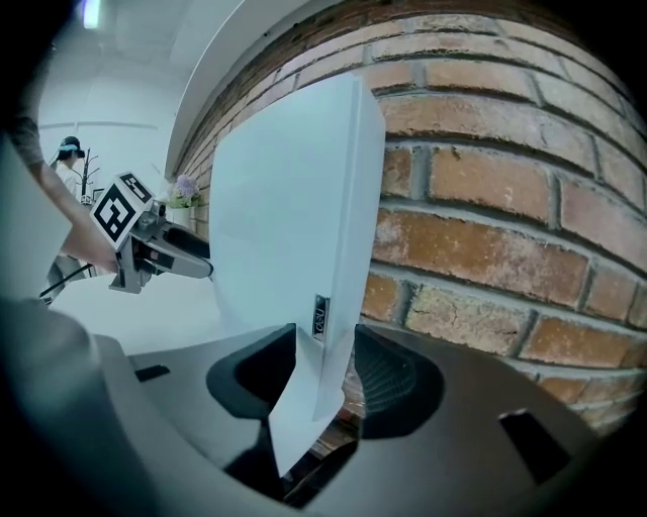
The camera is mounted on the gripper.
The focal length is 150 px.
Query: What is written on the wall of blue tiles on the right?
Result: The wall is of reddish-brown bricks, not blue tiles.
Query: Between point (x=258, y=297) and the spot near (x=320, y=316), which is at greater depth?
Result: Point (x=258, y=297)
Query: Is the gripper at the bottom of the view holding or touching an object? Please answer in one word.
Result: Yes
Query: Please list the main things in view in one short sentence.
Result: The view shows a brick wall, a white panel-like object, gripper jaws, another device with a black-and-white square marker, flowers, and people in the background.
